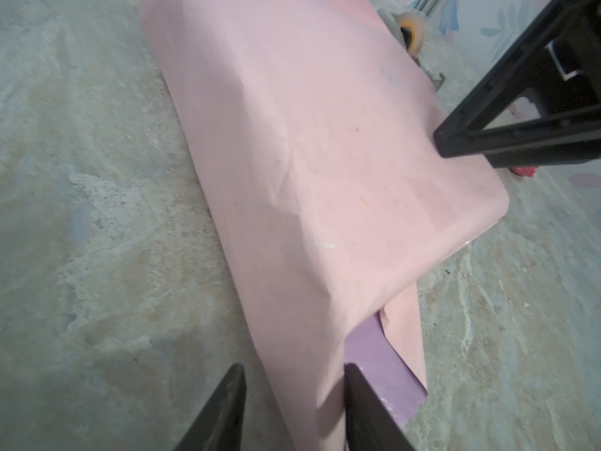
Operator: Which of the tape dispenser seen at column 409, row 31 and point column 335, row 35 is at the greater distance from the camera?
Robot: The tape dispenser seen at column 409, row 31
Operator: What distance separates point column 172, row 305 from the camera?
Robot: 120 millimeters
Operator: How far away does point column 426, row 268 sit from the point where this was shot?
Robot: 103 millimeters
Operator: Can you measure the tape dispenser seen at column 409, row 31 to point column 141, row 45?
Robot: 281 millimeters
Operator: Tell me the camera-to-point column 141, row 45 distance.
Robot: 191 millimeters
